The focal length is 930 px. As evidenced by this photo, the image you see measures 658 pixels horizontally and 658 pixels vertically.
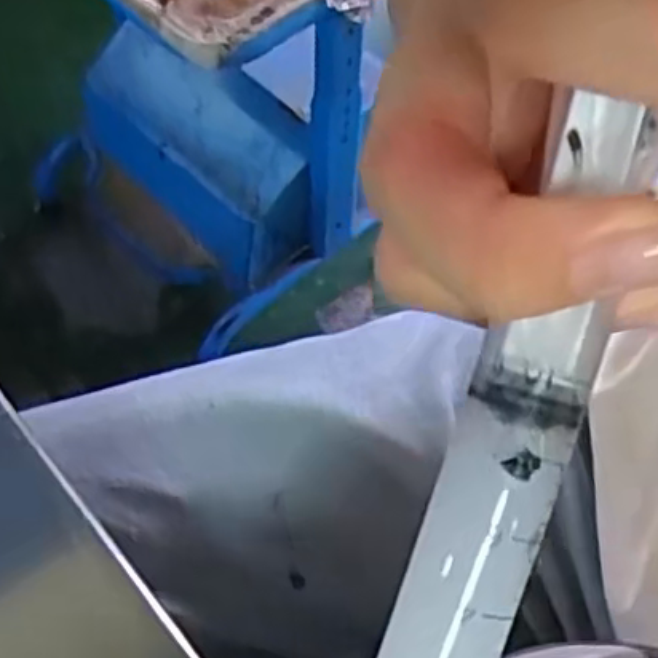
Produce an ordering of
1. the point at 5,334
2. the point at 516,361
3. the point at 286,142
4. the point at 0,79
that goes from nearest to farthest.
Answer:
1. the point at 516,361
2. the point at 286,142
3. the point at 5,334
4. the point at 0,79

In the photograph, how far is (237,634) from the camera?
34.6 cm

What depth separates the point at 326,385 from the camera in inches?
14.45

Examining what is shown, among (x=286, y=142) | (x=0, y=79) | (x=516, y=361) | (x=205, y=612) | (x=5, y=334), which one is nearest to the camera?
(x=516, y=361)

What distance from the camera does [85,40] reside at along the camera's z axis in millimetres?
1607

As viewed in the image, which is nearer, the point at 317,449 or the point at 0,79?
the point at 317,449

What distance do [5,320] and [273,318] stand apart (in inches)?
14.28

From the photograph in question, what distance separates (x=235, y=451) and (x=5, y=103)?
1472mm

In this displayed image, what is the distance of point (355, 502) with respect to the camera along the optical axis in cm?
35.1

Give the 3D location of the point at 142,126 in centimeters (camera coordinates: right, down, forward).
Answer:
(-23.2, -25.0, 115.6)

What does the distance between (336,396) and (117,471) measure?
0.292 feet

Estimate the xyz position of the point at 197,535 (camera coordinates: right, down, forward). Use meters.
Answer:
(-0.050, 0.078, 0.343)

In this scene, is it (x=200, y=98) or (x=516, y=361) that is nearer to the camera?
(x=516, y=361)

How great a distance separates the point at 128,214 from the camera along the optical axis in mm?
1218

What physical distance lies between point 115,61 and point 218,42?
405 millimetres

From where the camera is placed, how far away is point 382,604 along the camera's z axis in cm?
35.3

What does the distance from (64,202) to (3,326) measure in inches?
7.32

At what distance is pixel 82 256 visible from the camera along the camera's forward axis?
4.007 ft

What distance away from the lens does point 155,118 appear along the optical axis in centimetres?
113.5

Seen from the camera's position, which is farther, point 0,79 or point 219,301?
point 0,79

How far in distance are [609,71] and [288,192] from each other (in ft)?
2.942

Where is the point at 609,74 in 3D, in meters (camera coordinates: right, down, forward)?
(0.035, -0.032, 0.123)

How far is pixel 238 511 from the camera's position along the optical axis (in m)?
0.346
